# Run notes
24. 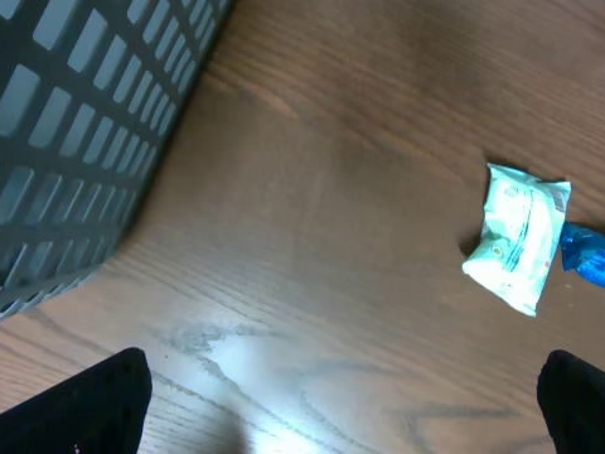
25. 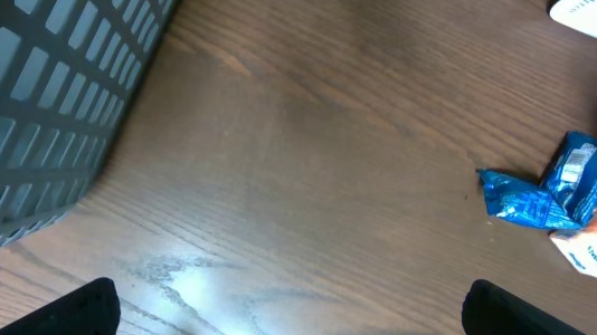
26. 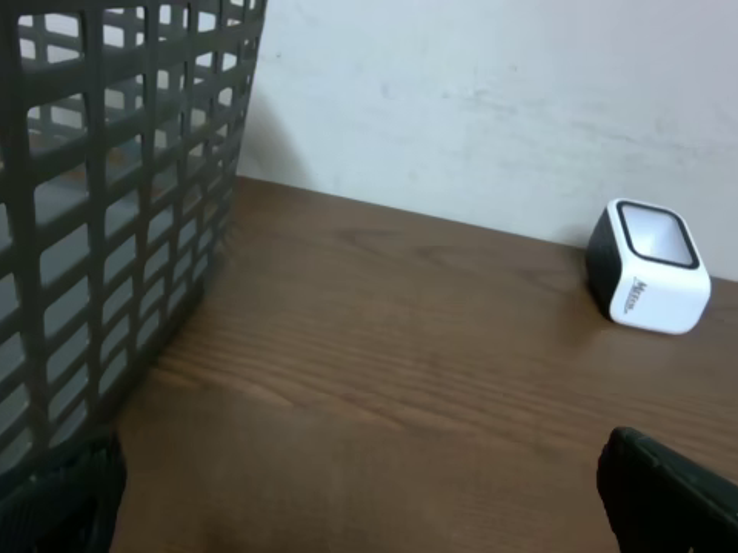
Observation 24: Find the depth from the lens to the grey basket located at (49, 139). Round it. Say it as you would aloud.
Nineteen centimetres
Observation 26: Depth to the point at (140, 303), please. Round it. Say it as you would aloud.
Twenty-five centimetres
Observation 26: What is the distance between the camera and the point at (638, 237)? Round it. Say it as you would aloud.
Forty-eight centimetres
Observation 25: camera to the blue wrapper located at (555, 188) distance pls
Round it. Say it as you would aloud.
Thirty-eight centimetres
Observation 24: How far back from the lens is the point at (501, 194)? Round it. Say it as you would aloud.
Thirty-four centimetres
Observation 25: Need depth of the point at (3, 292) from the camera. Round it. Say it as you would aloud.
Thirty-three centimetres
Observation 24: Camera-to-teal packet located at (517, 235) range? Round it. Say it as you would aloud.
Thirty-three centimetres
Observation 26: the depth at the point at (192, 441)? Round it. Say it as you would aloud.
Twenty-eight centimetres
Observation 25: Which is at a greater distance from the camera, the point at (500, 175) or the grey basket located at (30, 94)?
The point at (500, 175)
